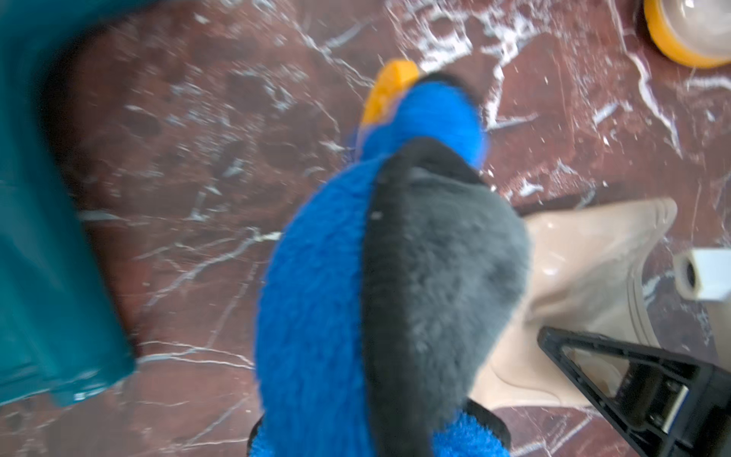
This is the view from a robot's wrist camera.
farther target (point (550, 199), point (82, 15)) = point (550, 199)
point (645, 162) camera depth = 260 mm
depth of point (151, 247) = 189 mm
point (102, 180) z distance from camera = 186 mm
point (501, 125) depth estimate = 237 mm
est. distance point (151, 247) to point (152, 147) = 70 mm
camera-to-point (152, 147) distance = 191 mm
